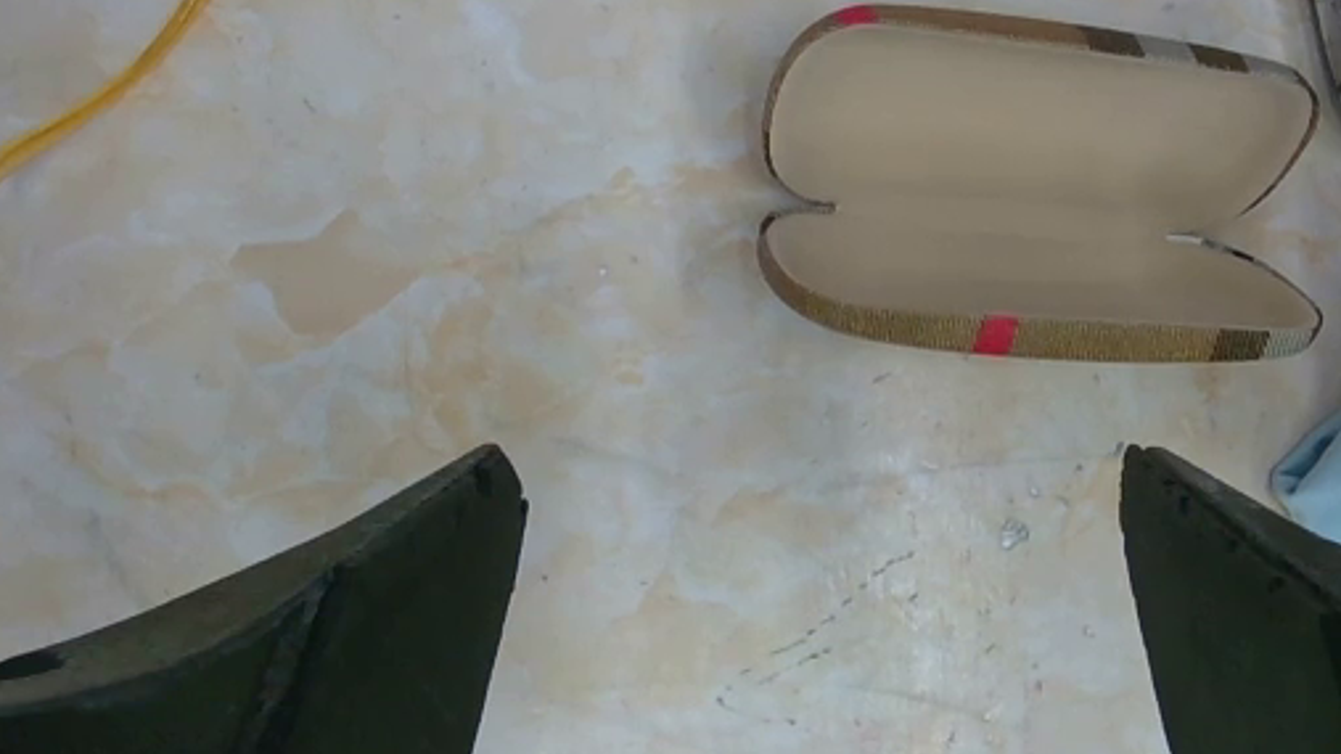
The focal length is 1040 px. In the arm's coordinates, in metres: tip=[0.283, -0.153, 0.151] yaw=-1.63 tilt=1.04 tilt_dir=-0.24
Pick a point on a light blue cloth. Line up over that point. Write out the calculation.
Light blue cloth: pixel (1326, 488)
Going straight down, the gripper lands at: (685, 482)
Gap right in the picture ≈ 0.196 m
Gap up in the picture ≈ -0.002 m
Picture right, in the arm's axes = (cos(yaw), sin(yaw)) = (cos(-1.63), sin(-1.63)) = (-0.059, -0.998)
Picture up, in the arm's axes = (-sin(yaw), cos(yaw)) = (0.998, -0.059)
Move = gap right · picture right + gap up · picture up = 0.196 · (-0.059, -0.998) + (-0.002) · (0.998, -0.059) = (-0.014, -0.195) m
Goal = tip + move = (0.283, -0.153) + (-0.014, -0.195) = (0.269, -0.348) m
Length of the move = √((-0.014)² + (-0.195)²) = 0.196 m
Lined up before the move (within 0.02 m)? 0.196 ≥ 0.02, so no
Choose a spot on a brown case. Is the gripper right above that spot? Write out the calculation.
Brown case: pixel (1009, 181)
Going straight down, the gripper lands at: (685, 482)
Gap right in the picture ≈ 0.095 m
Gap up in the picture ≈ 0.090 m
Picture right, in the arm's axes = (cos(yaw), sin(yaw)) = (cos(-1.63), sin(-1.63)) = (-0.059, -0.998)
Picture up, in the arm's axes = (-sin(yaw), cos(yaw)) = (0.998, -0.059)
Move = gap right · picture right + gap up · picture up = 0.095 · (-0.059, -0.998) + 0.090 · (0.998, -0.059) = (0.084, -0.100) m
Goal = tip + move = (0.283, -0.153) + (0.084, -0.100) = (0.367, -0.253) m
Length of the move = √(0.084² + (-0.100)²) = 0.131 m
Lined up (within 0.02 m)? 0.131 ≥ 0.02, so no
